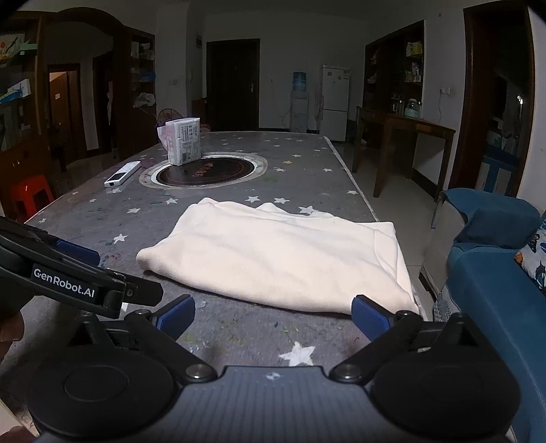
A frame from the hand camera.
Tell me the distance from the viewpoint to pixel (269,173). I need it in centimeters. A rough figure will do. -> Approx. 54 centimeters.
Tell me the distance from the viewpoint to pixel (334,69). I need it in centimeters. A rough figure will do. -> Approx. 361 centimeters.
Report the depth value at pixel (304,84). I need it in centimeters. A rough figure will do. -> Approx. 408 centimeters.
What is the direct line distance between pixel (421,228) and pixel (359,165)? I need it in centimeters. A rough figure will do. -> Approx. 156 centimeters.
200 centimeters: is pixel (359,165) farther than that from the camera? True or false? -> True.
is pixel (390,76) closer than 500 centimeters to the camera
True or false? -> True.
